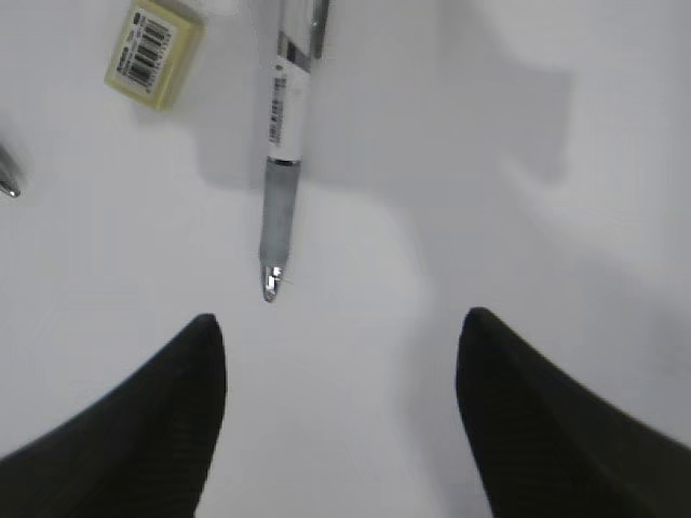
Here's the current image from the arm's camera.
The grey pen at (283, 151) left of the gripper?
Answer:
yep
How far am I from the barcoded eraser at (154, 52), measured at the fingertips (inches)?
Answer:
About 4.6 in.
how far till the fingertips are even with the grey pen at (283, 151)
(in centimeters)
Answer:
Looks like 7.5 cm.
